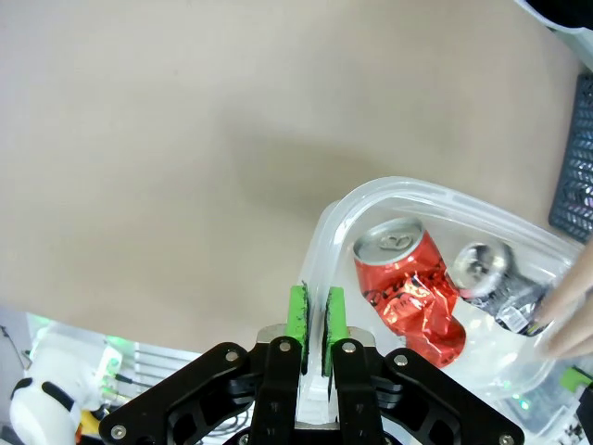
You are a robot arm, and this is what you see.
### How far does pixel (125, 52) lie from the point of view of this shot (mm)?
290

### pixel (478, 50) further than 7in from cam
Yes

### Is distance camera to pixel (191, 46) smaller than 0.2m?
No

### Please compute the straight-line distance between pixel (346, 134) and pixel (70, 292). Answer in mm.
394

